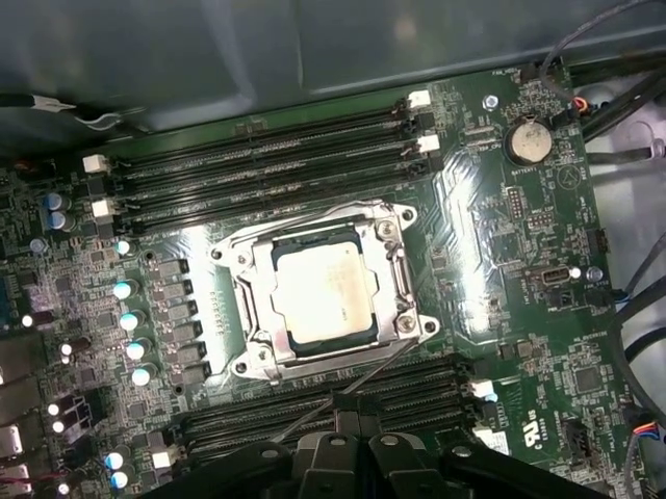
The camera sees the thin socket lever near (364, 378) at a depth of 20 cm.
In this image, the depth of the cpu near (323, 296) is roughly 20 cm.
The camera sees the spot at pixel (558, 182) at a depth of 21 cm.
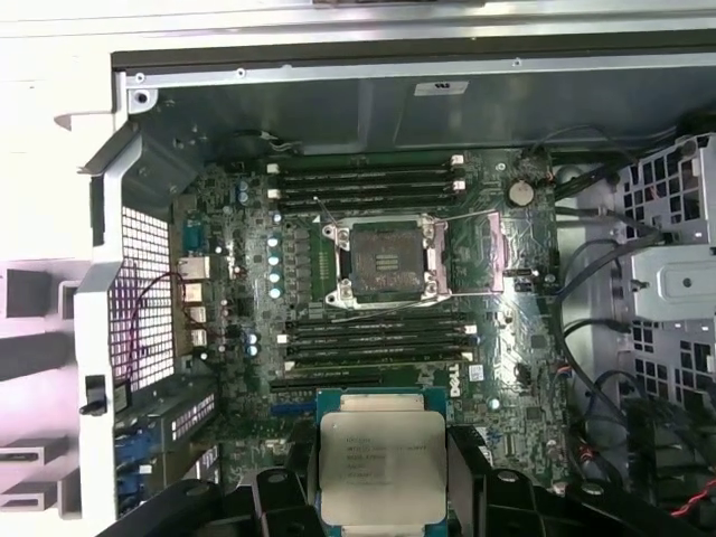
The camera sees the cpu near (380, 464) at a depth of 15 cm.
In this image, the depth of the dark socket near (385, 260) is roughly 36 cm.
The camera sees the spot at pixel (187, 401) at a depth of 30 cm.
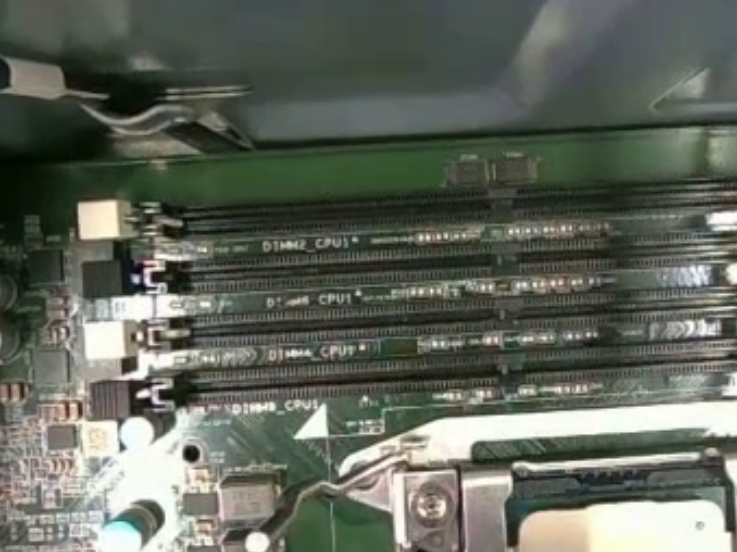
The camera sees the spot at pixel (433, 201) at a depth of 16 cm.
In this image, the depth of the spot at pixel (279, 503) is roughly 16 cm.
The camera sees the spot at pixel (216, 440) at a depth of 17 cm.
